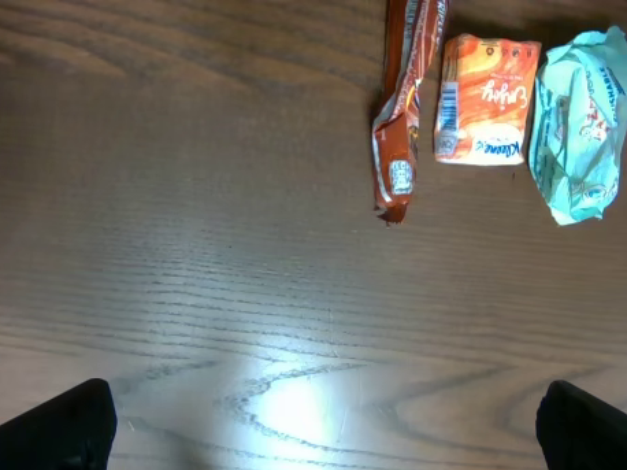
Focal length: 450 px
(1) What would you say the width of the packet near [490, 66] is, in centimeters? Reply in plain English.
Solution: A gripper closing on the packet near [490, 66] needs an opening of about 5.4 cm.
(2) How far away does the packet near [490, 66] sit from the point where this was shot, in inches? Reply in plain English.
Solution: The range from the camera to the packet near [490, 66] is 10.1 in.
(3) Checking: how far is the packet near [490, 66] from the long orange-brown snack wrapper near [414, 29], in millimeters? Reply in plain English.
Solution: In the real scene, the packet near [490, 66] and the long orange-brown snack wrapper near [414, 29] are separated by 50 mm, point to point.
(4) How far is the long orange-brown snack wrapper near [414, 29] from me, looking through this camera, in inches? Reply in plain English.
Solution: The long orange-brown snack wrapper near [414, 29] is at a depth of 9.7 in.
